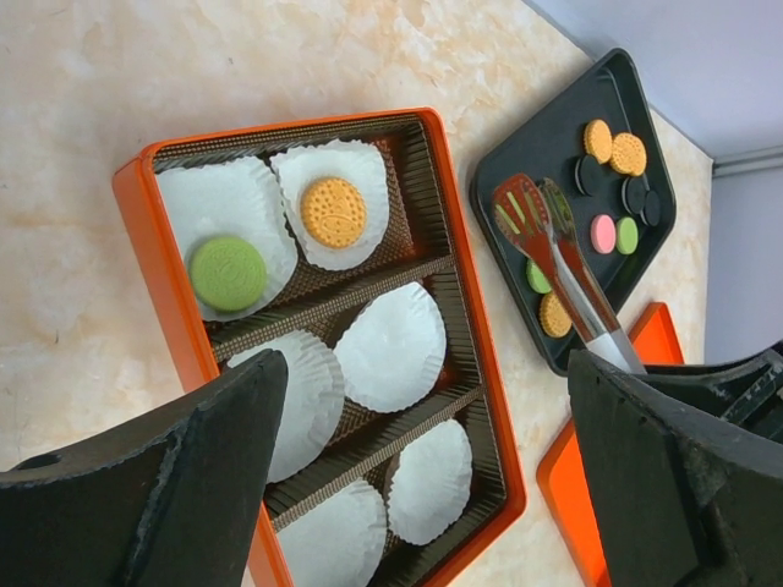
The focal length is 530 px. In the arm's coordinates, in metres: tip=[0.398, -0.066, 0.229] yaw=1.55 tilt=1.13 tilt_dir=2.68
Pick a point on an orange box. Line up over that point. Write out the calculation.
Orange box: at (144, 245)
Spot straight below the gripper: (183, 350)
Gap right in the picture ≈ -0.029 m
Gap up in the picture ≈ 0.054 m
Picture right, in the arm's axes = (cos(yaw), sin(yaw)) = (cos(1.55), sin(1.55)) = (0.021, 1.000)
Picture up, in the arm's axes = (-sin(yaw), cos(yaw)) = (-1.000, 0.021)
Move = gap right × picture right + gap up × picture up = -0.029 × (0.021, 1.000) + 0.054 × (-1.000, 0.021) = (-0.055, -0.028) m
Target = tip + move = (0.398, -0.066) + (-0.055, -0.028) = (0.343, -0.094) m
Distance to move = √((-0.055)² + (-0.028)²) = 0.062 m
Lined up before the move (within 0.02 m)? 0.062 ≥ 0.02, so no
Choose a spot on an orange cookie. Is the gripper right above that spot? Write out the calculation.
Orange cookie: at (333, 212)
Spot straight below the gripper: (183, 350)
Gap right in the picture ≈ 0.087 m
Gap up in the picture ≈ 0.093 m
Picture right, in the arm's axes = (cos(yaw), sin(yaw)) = (cos(1.55), sin(1.55)) = (0.021, 1.000)
Picture up, in the arm's axes = (-sin(yaw), cos(yaw)) = (-1.000, 0.021)
Move = gap right × picture right + gap up × picture up = 0.087 × (0.021, 1.000) + 0.093 × (-1.000, 0.021) = (-0.091, 0.089) m
Target = tip + move = (0.398, -0.066) + (-0.091, 0.089) = (0.307, 0.023) m
Distance to move = √((-0.091)² + 0.089²) = 0.127 m
Lined up (within 0.02 m)? 0.127 ≥ 0.02, so no
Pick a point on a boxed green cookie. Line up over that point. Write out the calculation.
Boxed green cookie: at (226, 273)
Spot straight below the gripper: (183, 350)
Gap right in the picture ≈ 0.017 m
Gap up in the picture ≈ 0.045 m
Picture right, in the arm's axes = (cos(yaw), sin(yaw)) = (cos(1.55), sin(1.55)) = (0.021, 1.000)
Picture up, in the arm's axes = (-sin(yaw), cos(yaw)) = (-1.000, 0.021)
Move = gap right × picture right + gap up × picture up = 0.017 × (0.021, 1.000) + 0.045 × (-1.000, 0.021) = (-0.045, 0.018) m
Target = tip + move = (0.398, -0.066) + (-0.045, 0.018) = (0.353, -0.048) m
Distance to move = √((-0.045)² + 0.018²) = 0.048 m
Lined up before the move (within 0.02 m)? 0.048 ≥ 0.02, so no
